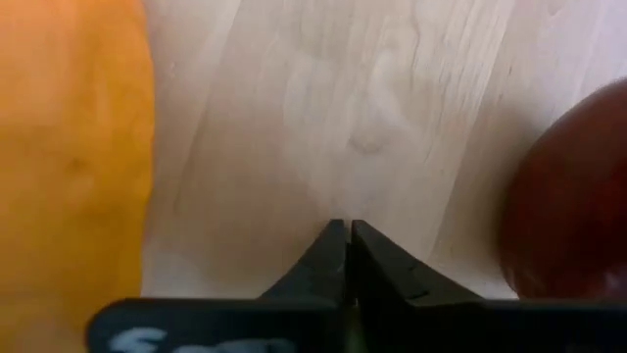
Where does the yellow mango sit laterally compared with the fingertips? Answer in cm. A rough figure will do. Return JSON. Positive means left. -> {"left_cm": 7}
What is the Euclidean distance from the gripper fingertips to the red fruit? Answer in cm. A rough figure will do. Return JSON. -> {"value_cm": 6}
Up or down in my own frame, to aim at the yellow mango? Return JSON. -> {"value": "up"}
